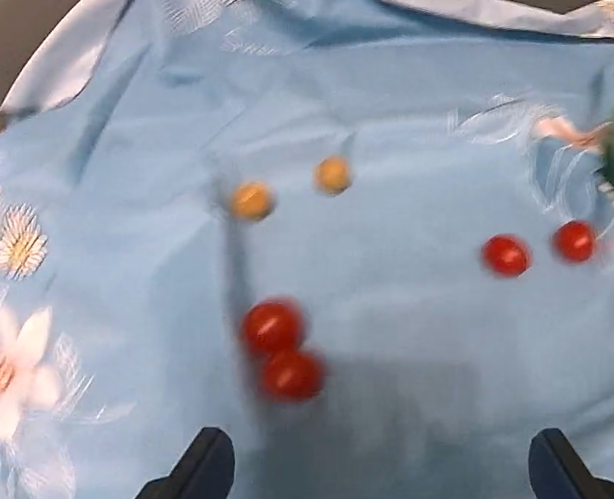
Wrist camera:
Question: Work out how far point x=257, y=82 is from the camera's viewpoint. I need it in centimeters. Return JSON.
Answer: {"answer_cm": 44.7}

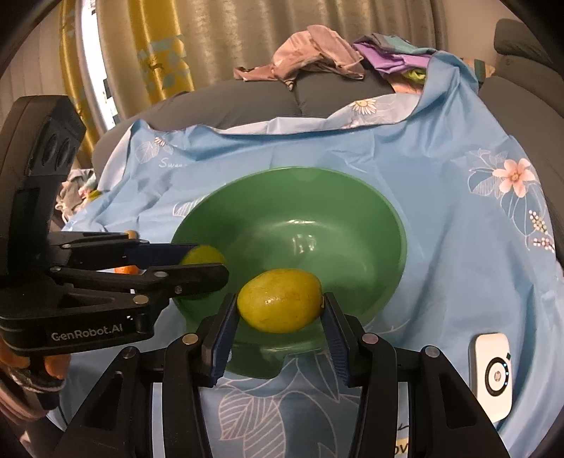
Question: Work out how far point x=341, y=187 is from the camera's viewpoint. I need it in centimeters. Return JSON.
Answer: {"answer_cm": 23.4}

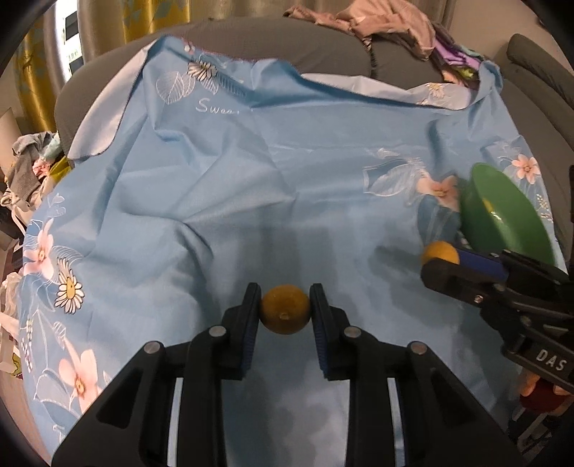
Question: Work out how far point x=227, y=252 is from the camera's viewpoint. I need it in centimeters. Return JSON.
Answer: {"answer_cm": 19.9}

